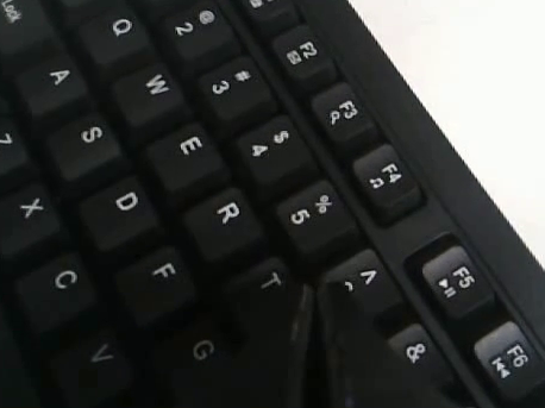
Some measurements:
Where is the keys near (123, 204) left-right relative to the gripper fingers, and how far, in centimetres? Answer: left 4.3 cm
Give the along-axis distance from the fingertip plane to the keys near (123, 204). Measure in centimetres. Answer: 2.6 cm
